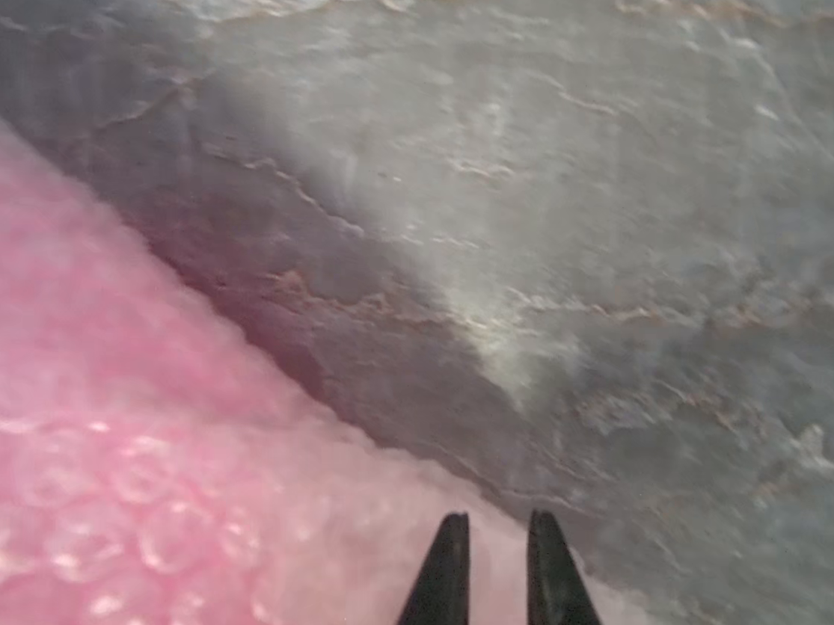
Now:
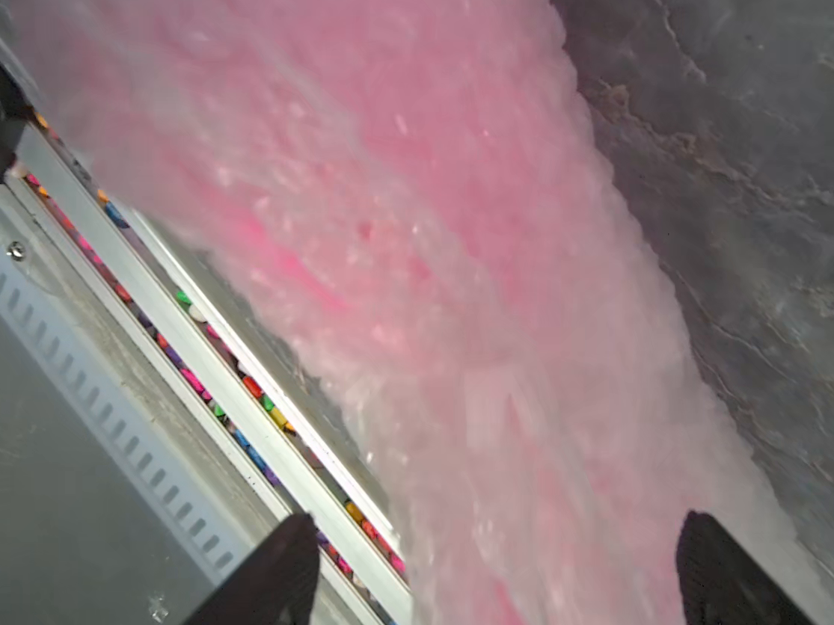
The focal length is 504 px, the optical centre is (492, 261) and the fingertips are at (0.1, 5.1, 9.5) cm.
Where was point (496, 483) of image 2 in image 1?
out of view
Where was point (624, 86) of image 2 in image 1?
[292, 271]
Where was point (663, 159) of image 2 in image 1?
[364, 330]
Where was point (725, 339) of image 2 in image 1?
[524, 502]
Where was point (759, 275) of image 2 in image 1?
[519, 414]
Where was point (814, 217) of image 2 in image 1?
[539, 329]
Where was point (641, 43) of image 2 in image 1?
[288, 222]
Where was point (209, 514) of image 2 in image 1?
out of view
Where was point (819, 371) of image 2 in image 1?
[637, 498]
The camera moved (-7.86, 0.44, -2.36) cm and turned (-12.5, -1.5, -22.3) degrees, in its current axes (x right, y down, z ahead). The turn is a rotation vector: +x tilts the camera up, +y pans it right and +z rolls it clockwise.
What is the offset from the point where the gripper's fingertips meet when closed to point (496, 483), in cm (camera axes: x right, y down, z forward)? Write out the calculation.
Match in image 1: out of view, so can't triangulate
Depth ≈ 10.1 cm
Right of the camera ≈ 0.1 cm
Down from the camera ≈ 4.1 cm
Offset = (right, down, depth) - fingertips = (0.1, 4.1, 10.1) - (0.1, 5.1, 9.5) = (0.0, -1.0, 0.6) cm
Between the fingers? maybe
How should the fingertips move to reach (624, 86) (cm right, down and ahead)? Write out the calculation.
Match in image 1: (292, 271)
Lens distortion: small
Without the rotation = (292, 271) rotated by (12.5, 1.5, 22.3) degrees = (333, 86)
Disparity in x = 333 - 624 = -291 px
Pixels from centre = 333 - 492 = -159 px
Depth = (focal length × move right - pixels from centre × move ahead) / disparity = (504 × (-7.86) - (-159) × (-2.36)) / (-291) = (-3961.44 - 375.24) / (-291) = -4336.68 / (-291) = 14.9 cm
Right of the camera ≈ 3.9 cm
Down from the camera ≈ -4.8 cm
Offset = (right, down, depth) - fingertips = (3.9, -4.8, 14.9) - (0.1, 5.1, 9.5) = (3.8, -9.9, 5.4) cm
Between the fingers? no
